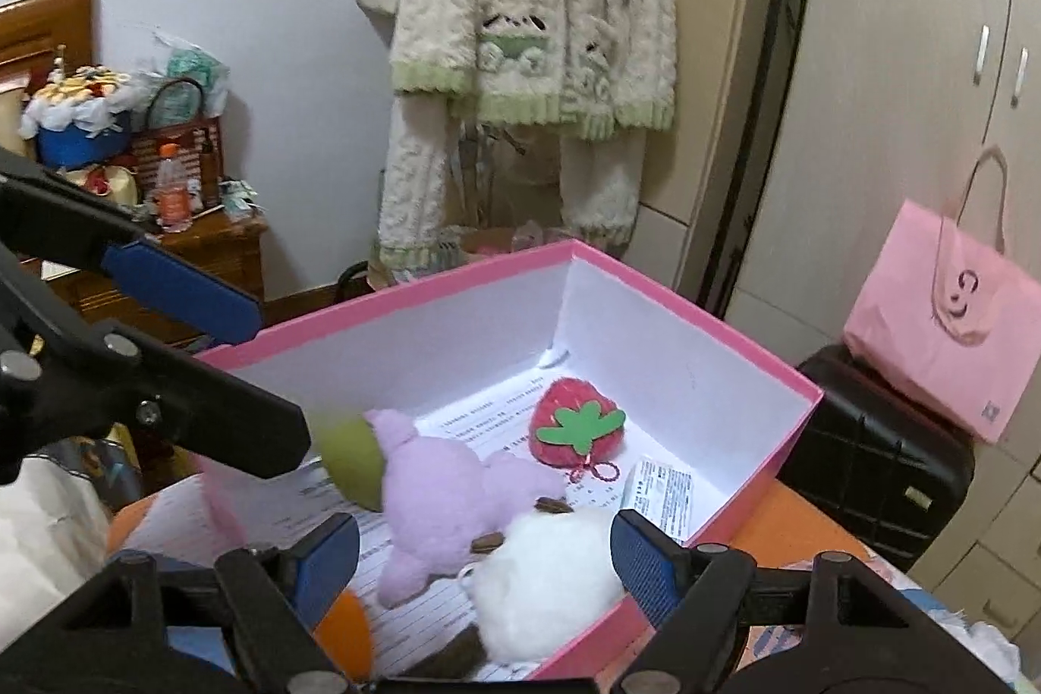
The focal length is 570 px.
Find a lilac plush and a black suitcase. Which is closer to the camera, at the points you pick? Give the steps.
Lilac plush: pixel (442, 497), depth ~ 29.1 cm
Black suitcase: pixel (889, 470), depth ~ 68.0 cm
Compare the depths: 29.1 < 68.0
Answer: lilac plush
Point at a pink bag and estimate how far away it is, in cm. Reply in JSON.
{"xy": [948, 319], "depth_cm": 62.6}
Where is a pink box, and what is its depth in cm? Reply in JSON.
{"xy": [463, 350], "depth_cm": 37.9}
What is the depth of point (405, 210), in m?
0.978
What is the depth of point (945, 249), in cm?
62.4
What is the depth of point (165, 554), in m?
0.282
